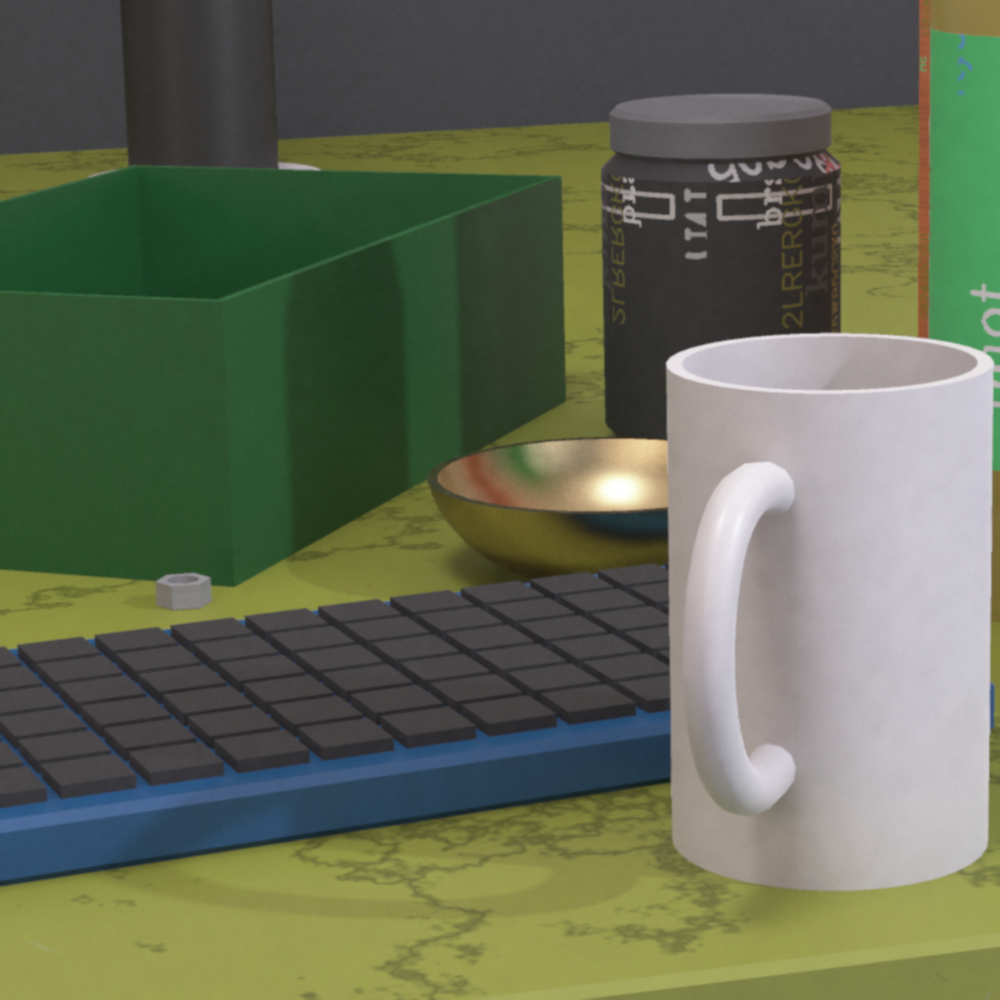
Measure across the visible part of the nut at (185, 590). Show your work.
True size ≈ 1.5 cm
Edge pixels: (156, 593), (210, 589)
Apparent size = √((210 − 156)² + (593 − 589)²) = 54 px
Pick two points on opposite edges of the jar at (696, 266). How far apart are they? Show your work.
True size ≈ 7.6 cm
Edge pixels: (602, 266), (840, 266)
Apparent size = 840 − 602 = 238 px
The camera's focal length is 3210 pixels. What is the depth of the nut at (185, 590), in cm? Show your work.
Distance from the camera = focal length × true size / apparent size = 3210 × 1.5 / 54 = 89.2 cm
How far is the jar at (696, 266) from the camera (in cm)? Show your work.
Distance from the camera = focal length × true size / apparent size = 3210 × 7.6 / 238 = 102.5 cm
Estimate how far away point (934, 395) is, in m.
0.62
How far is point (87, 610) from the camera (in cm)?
86.1
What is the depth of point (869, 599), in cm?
62.2
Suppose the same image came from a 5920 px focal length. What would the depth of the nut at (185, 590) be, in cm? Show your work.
Distance from the camera = focal length × true size / apparent size = 5920 × 1.5 / 54 = 164.4 cm
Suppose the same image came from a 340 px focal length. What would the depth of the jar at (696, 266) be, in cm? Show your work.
Distance from the camera = focal length × true size / apparent size = 340 × 7.6 / 238 = 10.9 cm
